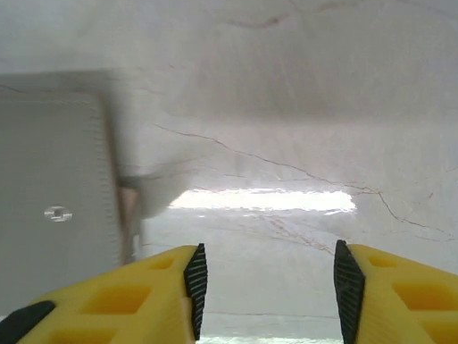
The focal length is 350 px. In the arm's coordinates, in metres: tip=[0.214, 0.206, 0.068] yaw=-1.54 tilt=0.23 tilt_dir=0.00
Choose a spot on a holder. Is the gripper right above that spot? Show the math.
Holder: at (42, 191)
Spot straight below the gripper: (268, 173)
Gap right in the picture ≈ -0.098 m
Gap up in the picture ≈ -0.003 m
Picture right, in the arm's axes = (cos(yaw), sin(yaw)) = (cos(-1.54), sin(-1.54)) = (0.031, -1.000)
Picture up, in the arm's axes = (-sin(yaw), cos(yaw)) = (1.000, 0.031)
Move = gap right × picture right + gap up × picture up = -0.098 × (0.031, -1.000) + (-0.003) × (1.000, 0.031) = (-0.006, 0.098) m
Target = tip + move = (0.214, 0.206) + (-0.006, 0.098) = (0.208, 0.304) m
Distance to move = √((-0.006)² + 0.098²) = 0.098 m
Lined up (within 0.02 m)? 0.098 ≥ 0.02, so no
